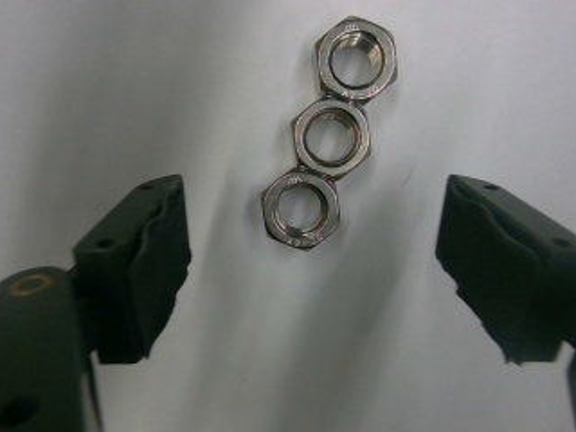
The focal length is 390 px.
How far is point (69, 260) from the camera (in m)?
0.123
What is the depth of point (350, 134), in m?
0.117
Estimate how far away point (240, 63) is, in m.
0.117
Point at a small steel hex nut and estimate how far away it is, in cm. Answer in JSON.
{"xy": [360, 35], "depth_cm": 10.5}
